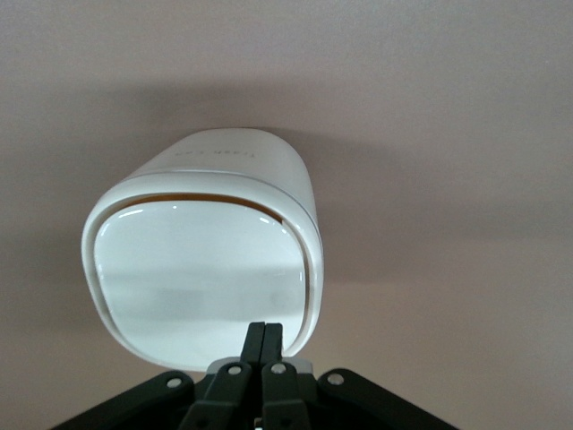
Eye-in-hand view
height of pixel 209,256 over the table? 13.5 cm
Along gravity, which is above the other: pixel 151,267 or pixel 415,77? pixel 151,267
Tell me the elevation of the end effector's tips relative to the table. 17.1 cm
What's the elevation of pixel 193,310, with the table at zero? 13.6 cm
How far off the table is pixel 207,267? 13.6 cm
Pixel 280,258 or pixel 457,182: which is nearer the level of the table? pixel 457,182
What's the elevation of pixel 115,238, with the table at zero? 13.5 cm
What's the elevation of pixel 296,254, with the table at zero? 13.4 cm
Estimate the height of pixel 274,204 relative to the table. 13.1 cm
